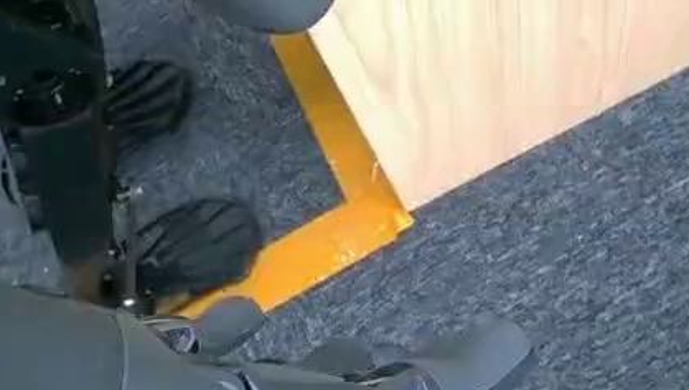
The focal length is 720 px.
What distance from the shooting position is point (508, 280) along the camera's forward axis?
0.76 meters

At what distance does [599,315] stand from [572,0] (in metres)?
0.34

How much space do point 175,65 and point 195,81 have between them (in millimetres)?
35

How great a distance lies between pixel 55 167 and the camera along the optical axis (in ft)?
1.57

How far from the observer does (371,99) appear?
0.54 m

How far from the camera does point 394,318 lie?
0.78 meters

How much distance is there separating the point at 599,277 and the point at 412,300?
0.641ft

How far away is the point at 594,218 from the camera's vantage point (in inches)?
30.04

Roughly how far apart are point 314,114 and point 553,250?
32.2 cm

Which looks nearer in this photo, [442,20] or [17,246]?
[442,20]

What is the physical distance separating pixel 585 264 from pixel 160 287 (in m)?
0.47

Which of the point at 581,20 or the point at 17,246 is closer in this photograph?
the point at 581,20

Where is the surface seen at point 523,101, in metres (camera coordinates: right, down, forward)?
(0.168, -0.089, 0.668)

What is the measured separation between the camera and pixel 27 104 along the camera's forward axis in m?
0.41

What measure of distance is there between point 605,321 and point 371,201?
11.01 inches

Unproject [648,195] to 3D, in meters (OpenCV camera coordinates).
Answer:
(0.323, 0.000, 0.759)

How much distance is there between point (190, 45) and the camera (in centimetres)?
93.4

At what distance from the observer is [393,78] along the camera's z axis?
0.52 metres

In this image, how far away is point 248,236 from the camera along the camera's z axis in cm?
82.6

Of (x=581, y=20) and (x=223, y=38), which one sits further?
(x=223, y=38)

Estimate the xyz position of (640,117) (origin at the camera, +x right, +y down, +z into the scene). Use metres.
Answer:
(0.327, -0.086, 0.785)
